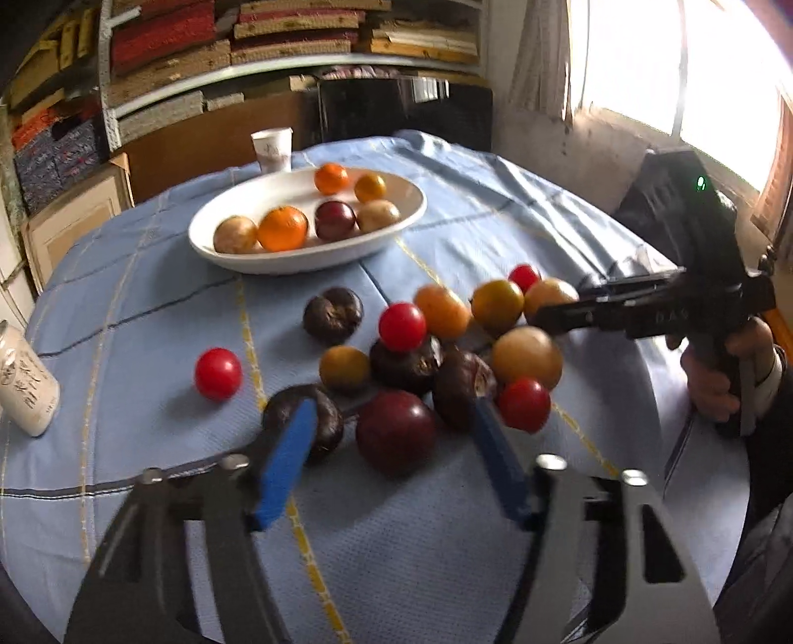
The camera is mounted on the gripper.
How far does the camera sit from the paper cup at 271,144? 41.8 centimetres
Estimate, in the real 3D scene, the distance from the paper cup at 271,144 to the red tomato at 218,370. 43.6 centimetres
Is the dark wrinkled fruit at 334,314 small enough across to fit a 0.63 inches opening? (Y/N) N
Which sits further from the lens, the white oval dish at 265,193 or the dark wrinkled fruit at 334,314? the white oval dish
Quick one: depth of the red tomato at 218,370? 15.4 centimetres
